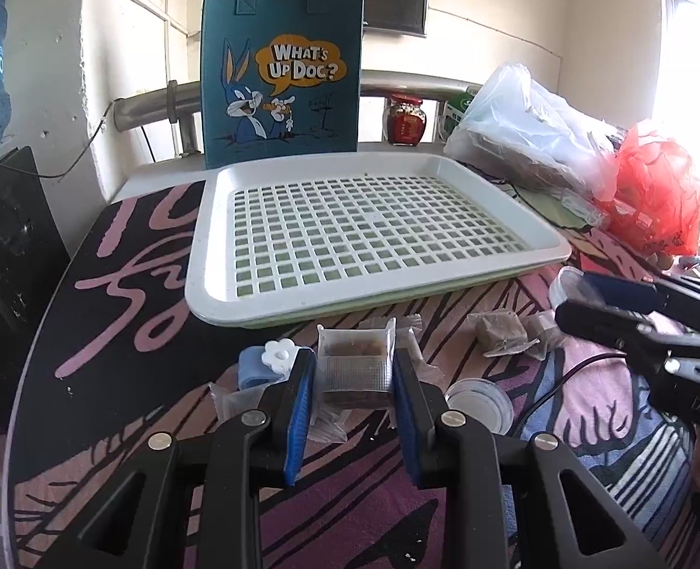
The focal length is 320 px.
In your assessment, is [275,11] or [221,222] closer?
[221,222]

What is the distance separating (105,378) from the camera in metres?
0.15

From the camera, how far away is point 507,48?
1.48 m

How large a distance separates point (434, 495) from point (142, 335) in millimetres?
202

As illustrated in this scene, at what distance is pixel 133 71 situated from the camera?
17.02 inches

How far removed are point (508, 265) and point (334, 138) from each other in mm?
387

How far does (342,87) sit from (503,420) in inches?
19.51

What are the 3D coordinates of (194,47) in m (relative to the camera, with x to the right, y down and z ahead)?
(-0.732, -1.102, 1.030)

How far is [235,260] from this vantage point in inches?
9.26

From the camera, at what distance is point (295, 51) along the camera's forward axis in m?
0.39

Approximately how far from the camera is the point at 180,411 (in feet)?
0.48

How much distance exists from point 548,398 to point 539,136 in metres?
0.46

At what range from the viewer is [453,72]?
1532mm

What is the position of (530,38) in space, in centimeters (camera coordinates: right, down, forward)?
(128.3, -173.5, 144.5)

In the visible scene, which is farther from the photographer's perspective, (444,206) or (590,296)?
(444,206)

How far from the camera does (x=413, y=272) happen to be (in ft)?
0.62

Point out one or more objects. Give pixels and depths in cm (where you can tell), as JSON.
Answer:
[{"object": "white perforated plastic tray", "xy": [225, 303], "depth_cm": 16.4}, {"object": "white flower", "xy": [281, 352], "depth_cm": 15.6}, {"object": "red plastic bag", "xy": [656, 194]}]

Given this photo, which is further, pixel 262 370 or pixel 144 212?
pixel 144 212
